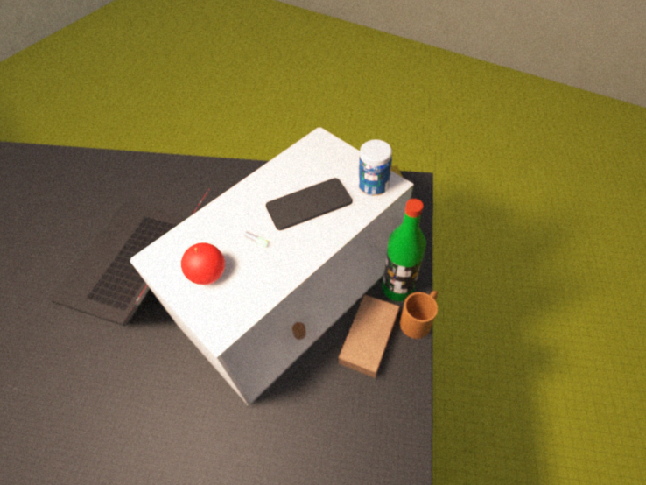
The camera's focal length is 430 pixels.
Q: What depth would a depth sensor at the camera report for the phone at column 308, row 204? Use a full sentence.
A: Along the camera's viewing axis, the phone at column 308, row 204 is 81.8 cm out.
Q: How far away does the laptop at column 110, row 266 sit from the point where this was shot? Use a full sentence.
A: Relative to the camera, the laptop at column 110, row 266 sits at a depth of 108.1 cm.
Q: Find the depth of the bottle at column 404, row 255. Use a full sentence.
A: The bottle at column 404, row 255 has a depth from the camera of 85.2 cm.
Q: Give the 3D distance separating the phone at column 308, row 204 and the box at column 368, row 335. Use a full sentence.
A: distance from the phone at column 308, row 204 to the box at column 368, row 335 is roughly 31.7 cm
